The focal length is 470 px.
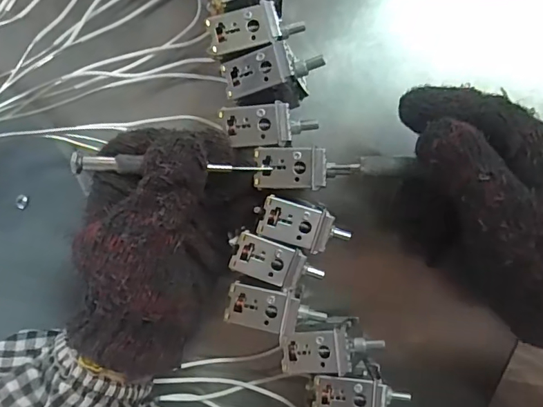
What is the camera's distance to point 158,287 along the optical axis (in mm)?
222

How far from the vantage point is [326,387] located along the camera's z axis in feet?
0.829

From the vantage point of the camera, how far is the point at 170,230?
0.730ft

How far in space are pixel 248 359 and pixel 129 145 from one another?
163 mm

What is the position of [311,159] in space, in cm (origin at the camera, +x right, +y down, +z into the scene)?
(2.1, -2.4, 24.9)

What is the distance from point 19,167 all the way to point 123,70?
0.096 meters

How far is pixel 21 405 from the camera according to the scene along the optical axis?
0.728ft

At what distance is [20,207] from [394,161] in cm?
24.6

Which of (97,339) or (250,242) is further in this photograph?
(250,242)

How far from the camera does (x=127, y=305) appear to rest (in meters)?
0.221

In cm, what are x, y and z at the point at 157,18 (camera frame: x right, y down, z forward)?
(-8.0, -13.0, 33.0)

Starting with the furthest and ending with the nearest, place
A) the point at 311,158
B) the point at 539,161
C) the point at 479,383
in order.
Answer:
the point at 479,383 > the point at 311,158 > the point at 539,161

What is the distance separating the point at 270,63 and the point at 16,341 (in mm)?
207

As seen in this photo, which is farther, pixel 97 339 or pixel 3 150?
pixel 3 150

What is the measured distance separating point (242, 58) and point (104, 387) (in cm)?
18.4

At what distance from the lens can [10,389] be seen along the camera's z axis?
0.742 feet

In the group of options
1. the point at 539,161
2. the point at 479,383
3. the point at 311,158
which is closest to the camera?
the point at 539,161

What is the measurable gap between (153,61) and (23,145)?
102 millimetres

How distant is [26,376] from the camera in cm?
23.1

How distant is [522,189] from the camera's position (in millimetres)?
208

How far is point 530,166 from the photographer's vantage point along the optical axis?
214 millimetres

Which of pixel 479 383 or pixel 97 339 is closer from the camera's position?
pixel 97 339

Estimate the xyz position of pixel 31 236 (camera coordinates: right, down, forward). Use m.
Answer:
(-0.164, 0.022, 0.321)
